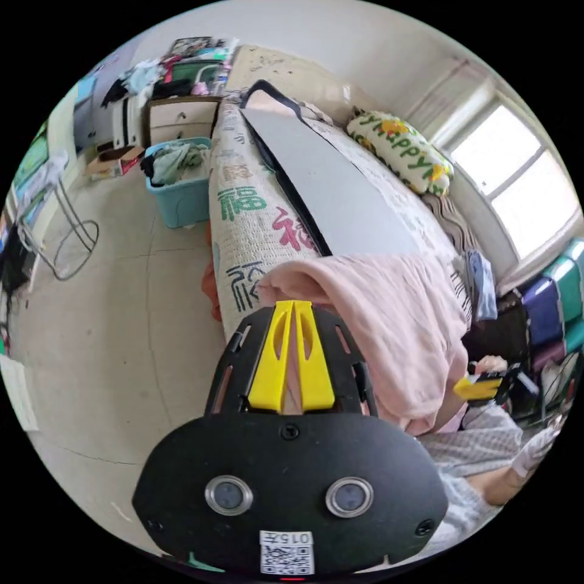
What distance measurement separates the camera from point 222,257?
31.2 centimetres

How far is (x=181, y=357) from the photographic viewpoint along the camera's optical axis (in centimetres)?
60.9

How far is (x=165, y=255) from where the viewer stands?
72.9cm

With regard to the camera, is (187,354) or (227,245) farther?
(187,354)

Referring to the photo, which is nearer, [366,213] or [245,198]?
[245,198]

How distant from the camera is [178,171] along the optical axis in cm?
58.3

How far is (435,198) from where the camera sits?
3.837 feet

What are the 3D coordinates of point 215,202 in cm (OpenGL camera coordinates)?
(-20.3, 23.6, -36.4)

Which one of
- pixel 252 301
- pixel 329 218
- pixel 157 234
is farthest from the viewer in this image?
pixel 157 234

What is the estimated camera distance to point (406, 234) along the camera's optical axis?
57.2cm

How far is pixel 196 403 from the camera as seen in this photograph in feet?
1.830

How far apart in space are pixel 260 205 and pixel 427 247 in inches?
32.40

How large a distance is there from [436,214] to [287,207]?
1716 millimetres

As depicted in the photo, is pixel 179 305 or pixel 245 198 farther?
pixel 179 305

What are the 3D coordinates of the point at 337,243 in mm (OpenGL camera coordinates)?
(94, 119, -365)

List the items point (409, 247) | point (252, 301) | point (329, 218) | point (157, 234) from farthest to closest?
1. point (157, 234)
2. point (409, 247)
3. point (329, 218)
4. point (252, 301)

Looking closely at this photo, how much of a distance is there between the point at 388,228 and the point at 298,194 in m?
0.341

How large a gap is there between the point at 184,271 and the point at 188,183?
42.6 centimetres

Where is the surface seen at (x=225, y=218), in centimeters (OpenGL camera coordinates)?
(-15.2, 17.2, -33.3)

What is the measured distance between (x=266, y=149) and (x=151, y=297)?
79.9cm

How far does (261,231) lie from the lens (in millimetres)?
327

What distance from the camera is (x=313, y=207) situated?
38.9cm

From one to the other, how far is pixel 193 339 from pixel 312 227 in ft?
2.170
